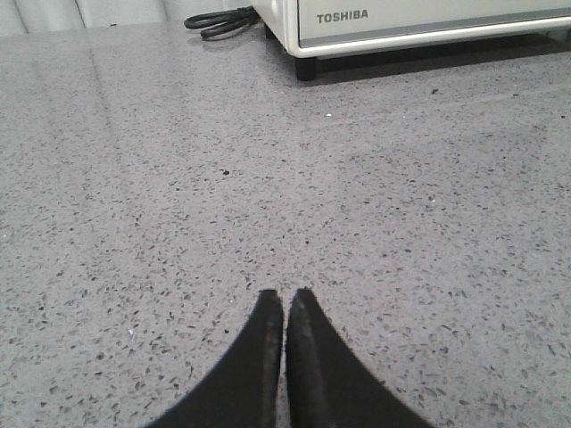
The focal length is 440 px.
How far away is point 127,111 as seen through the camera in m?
0.345

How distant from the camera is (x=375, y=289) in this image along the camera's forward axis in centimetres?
17.9

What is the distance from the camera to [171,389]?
14.9 centimetres

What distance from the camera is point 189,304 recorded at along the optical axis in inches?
7.03

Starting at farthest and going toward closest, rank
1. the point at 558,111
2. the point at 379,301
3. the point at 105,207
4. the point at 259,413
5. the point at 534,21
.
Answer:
the point at 534,21 → the point at 558,111 → the point at 105,207 → the point at 379,301 → the point at 259,413

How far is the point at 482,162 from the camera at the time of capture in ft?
0.830

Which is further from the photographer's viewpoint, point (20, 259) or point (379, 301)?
point (20, 259)

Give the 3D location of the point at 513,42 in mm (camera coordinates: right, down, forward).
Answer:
(220, -149, 429)

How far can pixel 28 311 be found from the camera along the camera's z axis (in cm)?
18.0

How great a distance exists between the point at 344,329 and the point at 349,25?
0.254 m

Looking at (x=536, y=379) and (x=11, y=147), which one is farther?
(x=11, y=147)

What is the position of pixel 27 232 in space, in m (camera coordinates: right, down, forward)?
(-0.131, 0.018, 0.224)

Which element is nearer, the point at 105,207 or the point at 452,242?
the point at 452,242

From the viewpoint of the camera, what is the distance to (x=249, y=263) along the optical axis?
0.196 meters

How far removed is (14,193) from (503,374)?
0.849 feet

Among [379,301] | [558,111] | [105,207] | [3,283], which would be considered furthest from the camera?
[558,111]

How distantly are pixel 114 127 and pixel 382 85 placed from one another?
0.210 m

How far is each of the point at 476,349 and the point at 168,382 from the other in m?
0.107

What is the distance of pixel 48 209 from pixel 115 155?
0.061 meters

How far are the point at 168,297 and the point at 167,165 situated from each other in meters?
0.111

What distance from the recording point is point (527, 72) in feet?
1.193

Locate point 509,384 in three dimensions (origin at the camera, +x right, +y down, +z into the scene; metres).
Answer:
(0.072, 0.061, 0.143)

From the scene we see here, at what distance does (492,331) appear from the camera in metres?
0.160
